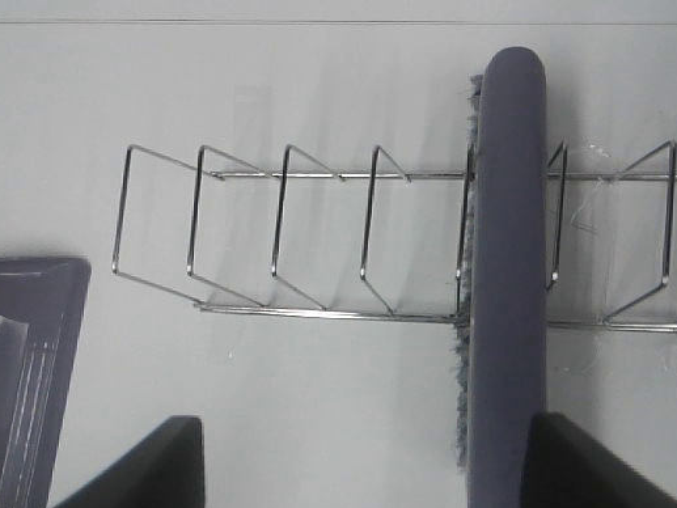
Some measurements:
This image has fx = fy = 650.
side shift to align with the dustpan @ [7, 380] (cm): 21.1 to the left
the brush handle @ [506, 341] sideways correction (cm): 6.1 to the right
